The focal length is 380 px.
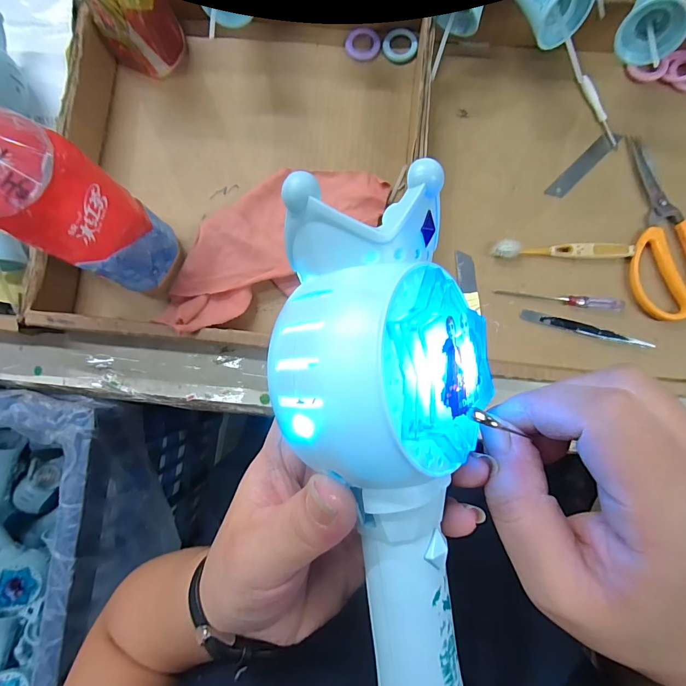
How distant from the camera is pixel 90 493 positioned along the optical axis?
0.380 meters

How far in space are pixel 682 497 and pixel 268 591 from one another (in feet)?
0.432

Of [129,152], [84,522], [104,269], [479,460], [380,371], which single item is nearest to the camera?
[380,371]

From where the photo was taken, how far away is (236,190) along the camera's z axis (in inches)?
15.99

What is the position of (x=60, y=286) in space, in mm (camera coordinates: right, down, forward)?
(-282, -57, 379)

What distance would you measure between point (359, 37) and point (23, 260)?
1.355ft

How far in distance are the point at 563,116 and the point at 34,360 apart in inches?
24.11

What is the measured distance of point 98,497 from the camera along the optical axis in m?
0.395

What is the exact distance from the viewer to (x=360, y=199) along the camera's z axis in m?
0.395

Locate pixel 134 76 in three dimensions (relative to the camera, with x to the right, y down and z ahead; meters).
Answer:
(-0.231, -0.296, 0.422)

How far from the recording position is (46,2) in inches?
15.00

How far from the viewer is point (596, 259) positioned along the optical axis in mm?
383

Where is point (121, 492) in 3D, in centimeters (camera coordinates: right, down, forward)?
(-25.1, 16.9, 42.9)

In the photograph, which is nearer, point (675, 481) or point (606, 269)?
point (675, 481)

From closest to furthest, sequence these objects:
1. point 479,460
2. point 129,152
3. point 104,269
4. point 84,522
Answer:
point 479,460 → point 104,269 → point 84,522 → point 129,152

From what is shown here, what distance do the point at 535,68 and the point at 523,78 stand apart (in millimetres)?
17

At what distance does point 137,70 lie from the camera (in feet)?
1.374

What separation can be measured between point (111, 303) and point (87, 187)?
17.2 cm

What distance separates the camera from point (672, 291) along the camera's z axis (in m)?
0.374

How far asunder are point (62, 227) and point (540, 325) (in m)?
0.411

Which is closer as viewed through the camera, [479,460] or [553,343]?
[479,460]

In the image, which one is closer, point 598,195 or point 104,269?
point 104,269

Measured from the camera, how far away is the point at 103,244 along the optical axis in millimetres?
296
